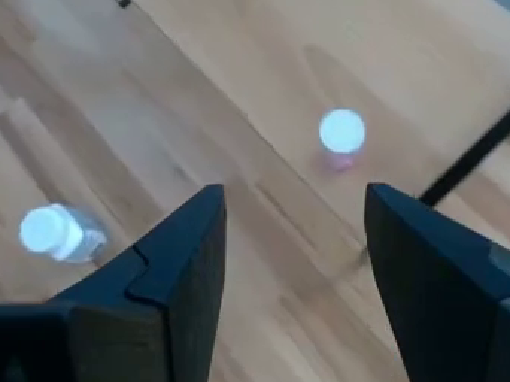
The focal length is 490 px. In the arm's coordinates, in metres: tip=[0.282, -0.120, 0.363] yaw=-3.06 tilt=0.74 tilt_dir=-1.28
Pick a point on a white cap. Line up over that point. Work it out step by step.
White cap: pixel (342, 124)
Spot straight below the gripper: (342, 278)
Offset right in the image ≈ 0.008 m
Offset up in the image ≈ 0.079 m
Image right, in the arm's axes = (cos(yaw), sin(yaw)) = (cos(-3.06), sin(-3.06)) = (-0.997, -0.082)
Image up, in the arm's axes = (-sin(yaw), cos(yaw)) = (0.082, -0.997)
Move = offset right * image right + offset up * image up = 0.008 * (-0.997, -0.082) + 0.079 * (0.082, -0.997) = (-0.001, -0.079) m
Goal = tip + move = (0.282, -0.120) + (-0.001, -0.079) = (0.281, -0.199) m
Distance to move = sqrt((-0.001)^2 + (-0.079)^2) = 0.079 m
Lined up to begin with (within 0.02 m)? 0.079 >= 0.02, so no
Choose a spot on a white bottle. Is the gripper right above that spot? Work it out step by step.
White bottle: pixel (60, 233)
Spot straight below the gripper: (342, 278)
Offset right in the image ≈ -0.242 m
Offset up in the image ≈ 0.035 m
Image right, in the arm's axes = (cos(yaw), sin(yaw)) = (cos(-3.06), sin(-3.06)) = (-0.997, -0.082)
Image up, in the arm's axes = (-sin(yaw), cos(yaw)) = (0.082, -0.997)
Move = offset right * image right + offset up * image up = -0.242 * (-0.997, -0.082) + 0.035 * (0.082, -0.997) = (0.244, -0.015) m
Goal = tip + move = (0.282, -0.120) + (0.244, -0.015) = (0.526, -0.135) m
Distance to move = sqrt(0.244^2 + (-0.015)^2) = 0.244 m
Lined up (within 0.02 m)? 0.244 >= 0.02, so no
